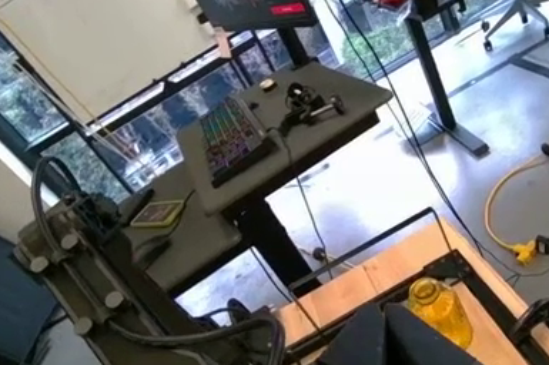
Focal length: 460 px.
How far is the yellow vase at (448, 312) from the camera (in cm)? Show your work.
True size ≈ 9.1 cm
Opposite edges: (411, 285), (472, 330)
Apparent size = √((472 - 411)² + (330 - 285)²) = 76 px
Distance = focal length × true size / apparent size = 460 × 9.1 / 76 = 55.1 cm
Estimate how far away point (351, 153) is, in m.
2.90
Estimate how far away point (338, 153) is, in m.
2.98
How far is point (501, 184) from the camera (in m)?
2.11
